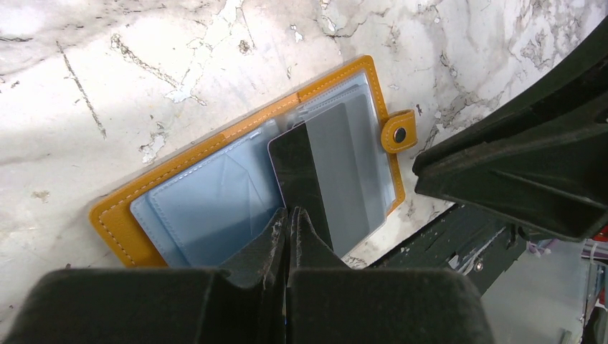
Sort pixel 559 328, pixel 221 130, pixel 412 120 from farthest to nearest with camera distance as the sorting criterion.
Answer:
pixel 559 328 > pixel 412 120 > pixel 221 130

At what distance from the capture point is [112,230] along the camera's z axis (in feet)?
0.367

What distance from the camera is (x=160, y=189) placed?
119 millimetres

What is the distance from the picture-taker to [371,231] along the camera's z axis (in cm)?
20.3

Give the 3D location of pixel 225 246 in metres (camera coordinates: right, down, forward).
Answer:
(-0.036, 0.031, 0.138)

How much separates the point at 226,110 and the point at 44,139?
0.064m

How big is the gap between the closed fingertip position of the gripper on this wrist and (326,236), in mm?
33

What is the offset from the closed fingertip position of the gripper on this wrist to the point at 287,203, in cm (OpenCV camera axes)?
(-0.2, -0.5, 0.3)

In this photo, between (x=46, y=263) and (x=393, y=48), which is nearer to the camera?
(x=46, y=263)

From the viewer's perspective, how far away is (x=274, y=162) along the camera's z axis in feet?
0.475

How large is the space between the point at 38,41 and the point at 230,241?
9.7 centimetres

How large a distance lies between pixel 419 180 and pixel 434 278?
139 mm

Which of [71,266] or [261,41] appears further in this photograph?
[261,41]

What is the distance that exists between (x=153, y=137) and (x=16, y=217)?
0.049 metres

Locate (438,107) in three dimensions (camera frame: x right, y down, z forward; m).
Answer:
(0.101, -0.053, 0.237)

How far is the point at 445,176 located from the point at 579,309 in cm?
81.4

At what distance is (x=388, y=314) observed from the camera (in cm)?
3.1

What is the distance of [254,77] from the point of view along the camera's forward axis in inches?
5.58

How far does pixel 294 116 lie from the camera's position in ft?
0.503

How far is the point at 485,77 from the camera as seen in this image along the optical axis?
0.276 metres

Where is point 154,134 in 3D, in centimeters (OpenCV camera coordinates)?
(-5.9, -1.6, 12.0)

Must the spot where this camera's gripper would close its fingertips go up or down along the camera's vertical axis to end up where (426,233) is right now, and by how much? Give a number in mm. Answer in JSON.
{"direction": "down", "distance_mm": 29}

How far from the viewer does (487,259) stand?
12.89 inches

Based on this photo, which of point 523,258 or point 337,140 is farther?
point 523,258

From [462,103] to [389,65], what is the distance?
0.101 meters

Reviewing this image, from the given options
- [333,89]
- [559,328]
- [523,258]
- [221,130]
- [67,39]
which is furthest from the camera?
[559,328]

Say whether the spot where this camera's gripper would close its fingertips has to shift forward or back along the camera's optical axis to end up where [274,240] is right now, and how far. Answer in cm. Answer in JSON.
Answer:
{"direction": "back", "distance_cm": 5.0}
